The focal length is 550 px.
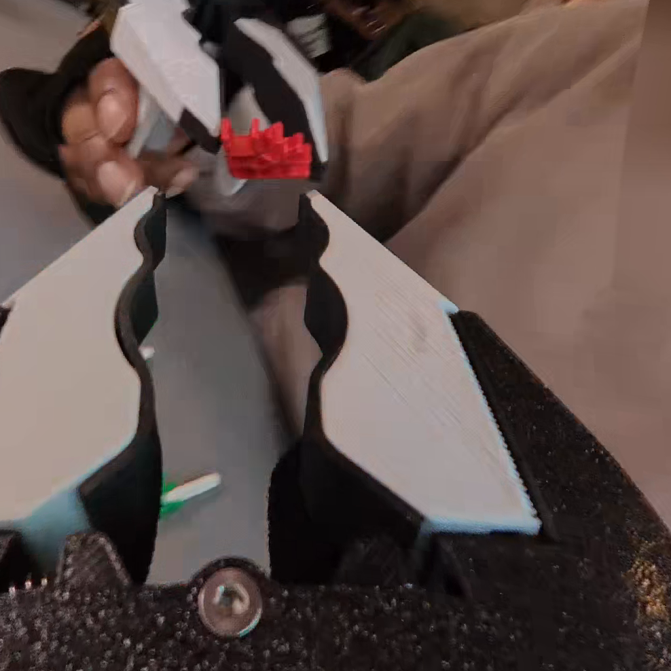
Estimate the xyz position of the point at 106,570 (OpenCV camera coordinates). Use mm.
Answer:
(-25, 24, 58)

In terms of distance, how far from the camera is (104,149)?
17.4 centimetres

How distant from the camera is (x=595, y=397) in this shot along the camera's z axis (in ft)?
0.875

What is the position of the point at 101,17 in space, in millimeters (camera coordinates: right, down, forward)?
(-80, -108, 160)

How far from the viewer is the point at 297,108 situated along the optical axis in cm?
16.8

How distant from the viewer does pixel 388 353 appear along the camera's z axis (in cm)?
9.0

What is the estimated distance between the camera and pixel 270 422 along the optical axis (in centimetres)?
32.9

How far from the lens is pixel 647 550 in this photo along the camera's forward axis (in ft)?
0.235

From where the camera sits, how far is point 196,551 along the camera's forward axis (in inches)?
9.48

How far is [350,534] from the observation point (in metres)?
0.079

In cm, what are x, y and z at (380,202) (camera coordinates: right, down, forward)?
(2.9, -10.4, 41.7)

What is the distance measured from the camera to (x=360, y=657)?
0.178 feet
